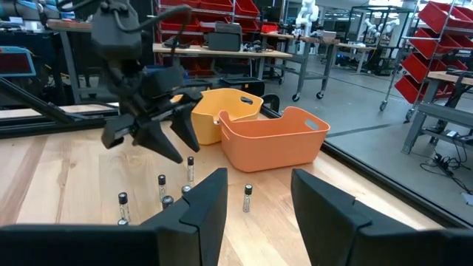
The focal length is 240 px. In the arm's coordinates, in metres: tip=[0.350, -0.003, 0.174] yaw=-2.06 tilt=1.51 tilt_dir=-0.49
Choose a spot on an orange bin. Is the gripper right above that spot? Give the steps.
Orange bin: pixel (271, 143)
Spot straight below the gripper: below the image
Offset right in the image ≈ 0.049 m
Offset up in the image ≈ 0.288 m
Image right, in the arm's axes = (cos(yaw), sin(yaw)) = (cos(-2.06), sin(-2.06)) = (-0.470, -0.883)
Image up, in the arm's axes = (-sin(yaw), cos(yaw)) = (0.883, -0.470)
Move = offset right × image right + offset up × image up = 0.049 × (-0.470, -0.883) + 0.288 × (0.883, -0.470) = (0.231, -0.179) m
New position = tip + move = (0.350, -0.003) + (0.231, -0.179) = (0.581, -0.182) m
Distance to move = √(0.231² + (-0.179)²) = 0.292 m
Lined up (within 0.02 m)? 0.292 ≥ 0.02, so no
